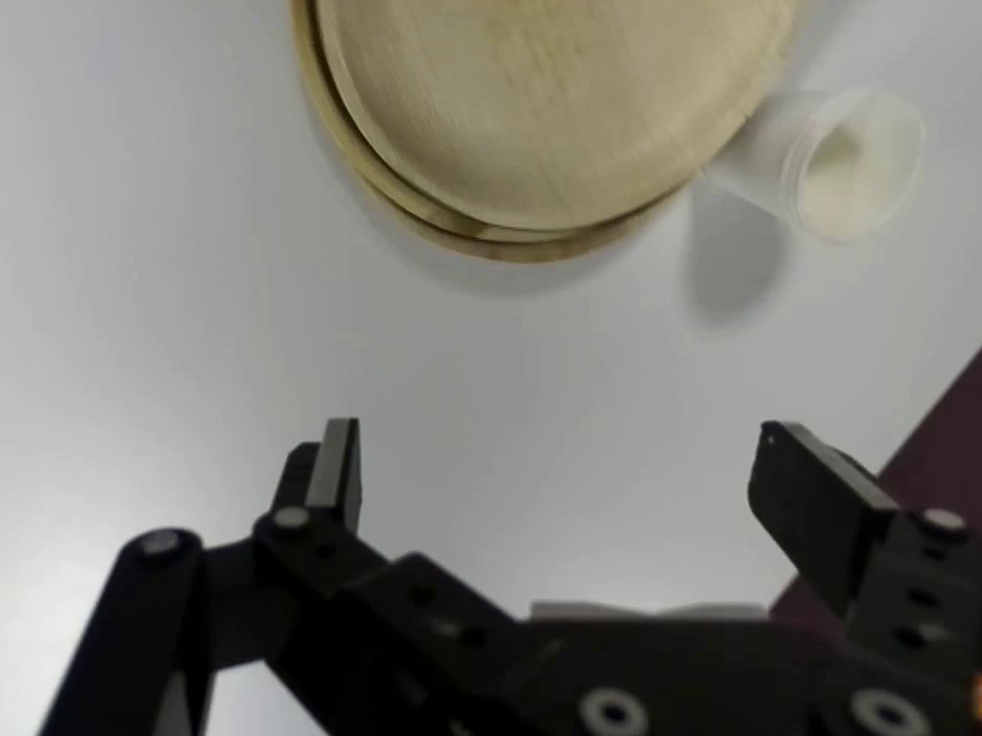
In this picture, how far from the camera is the white cup at (822, 159), in meters? Format: JSON -> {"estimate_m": 0.39}
How much jaw opening does the white cup at (822, 159) require, in meters? Format: JSON -> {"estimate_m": 0.09}
What distance is the round light tan plate at (544, 94) from the camera at, in meters? Format: JSON -> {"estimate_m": 0.37}
